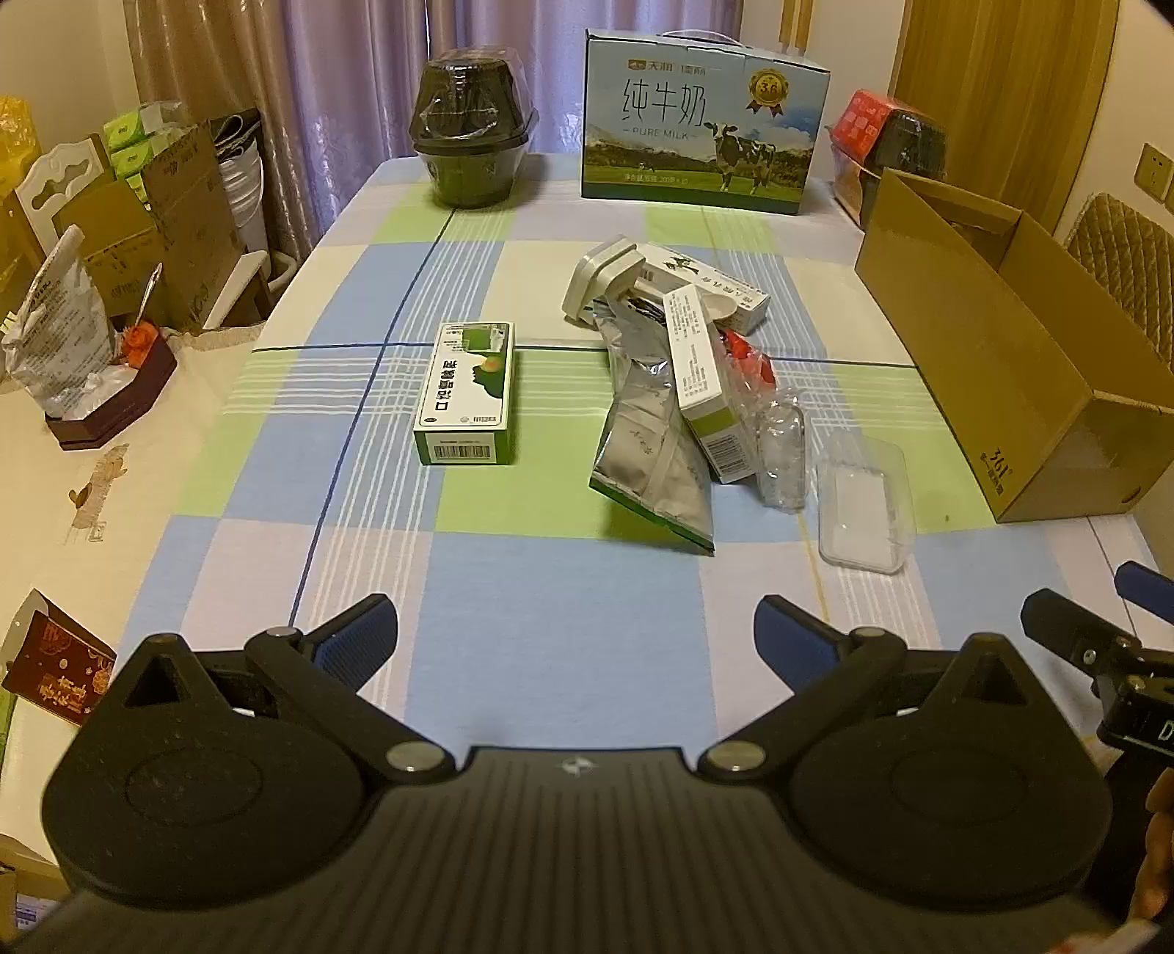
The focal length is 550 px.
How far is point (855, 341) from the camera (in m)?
0.434
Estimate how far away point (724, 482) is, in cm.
32.7
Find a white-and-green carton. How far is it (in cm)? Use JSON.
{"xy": [706, 382], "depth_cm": 28.6}
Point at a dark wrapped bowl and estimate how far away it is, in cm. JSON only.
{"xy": [471, 136], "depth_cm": 47.6}
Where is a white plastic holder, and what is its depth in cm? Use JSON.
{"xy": [607, 278], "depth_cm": 38.2}
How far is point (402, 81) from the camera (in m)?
1.164
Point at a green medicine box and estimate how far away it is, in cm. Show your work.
Position in the image: (467, 393)
Edges: (423, 393), (511, 395)
Apparent size = √((511 − 423)² + (395 − 393)²) = 88 px
Physical size ≈ 5.6 cm
Distance = focal length × physical size / apparent size = 550 × 5.6 / 88 = 35.0 cm
